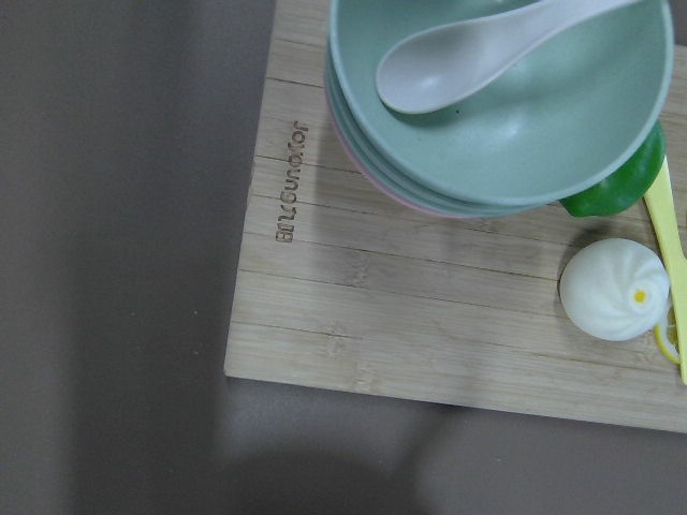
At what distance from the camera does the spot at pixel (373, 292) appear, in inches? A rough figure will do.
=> approximately 12 inches
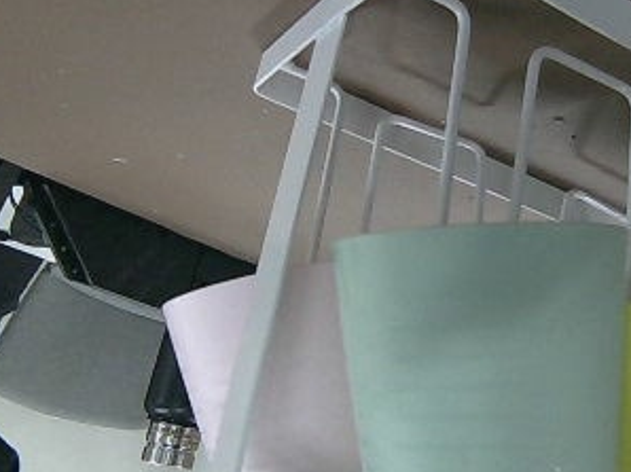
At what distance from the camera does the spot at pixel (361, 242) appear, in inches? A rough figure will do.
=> approximately 9 inches
